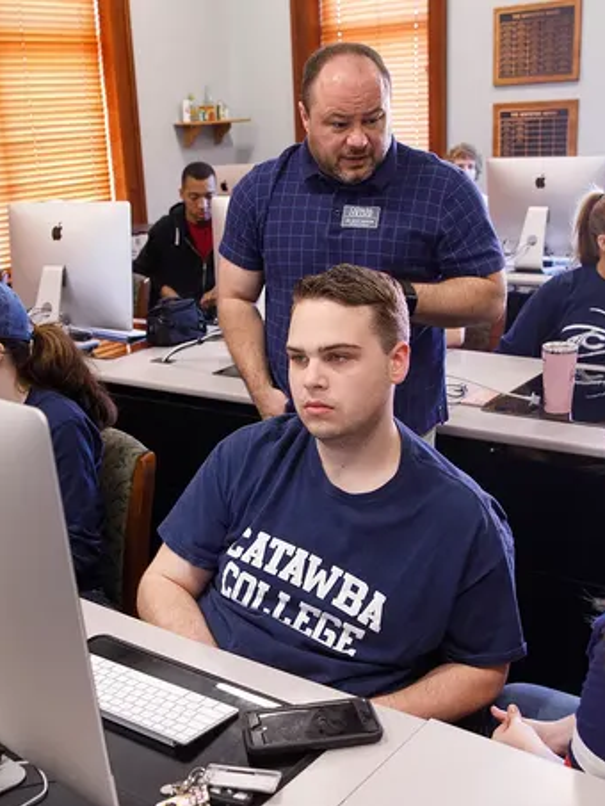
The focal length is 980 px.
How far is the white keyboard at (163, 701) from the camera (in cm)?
129.7
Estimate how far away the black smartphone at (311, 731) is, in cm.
121.5
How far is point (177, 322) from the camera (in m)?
3.57
